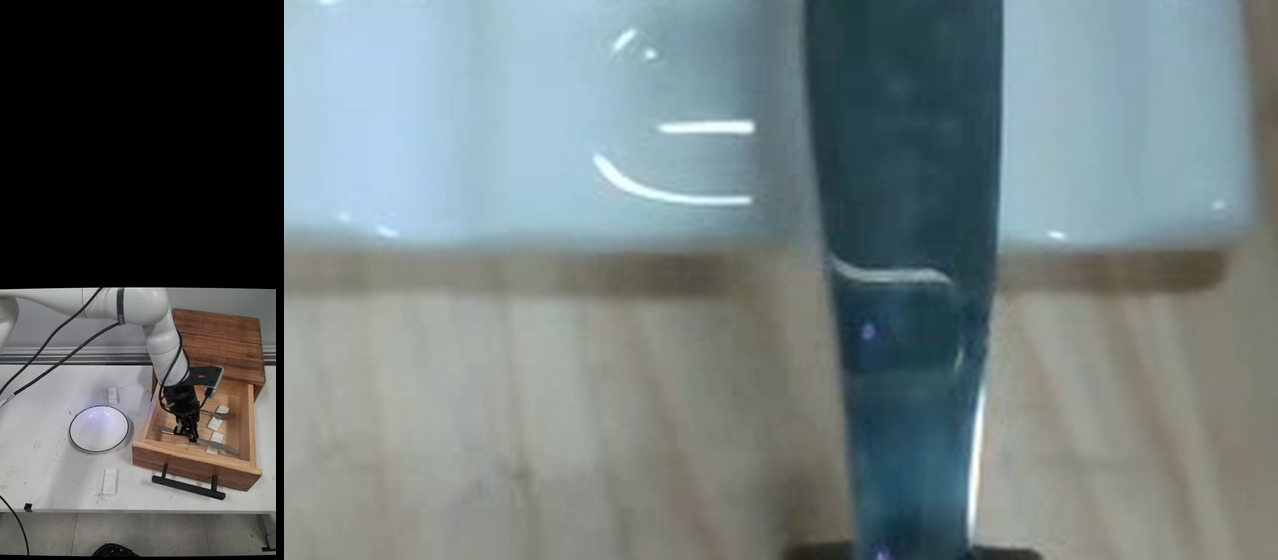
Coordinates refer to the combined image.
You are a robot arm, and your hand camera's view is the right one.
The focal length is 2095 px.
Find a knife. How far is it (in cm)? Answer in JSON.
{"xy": [907, 42], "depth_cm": 17.9}
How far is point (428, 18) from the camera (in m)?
0.247
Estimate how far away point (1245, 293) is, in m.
0.248
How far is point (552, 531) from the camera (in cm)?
24.4
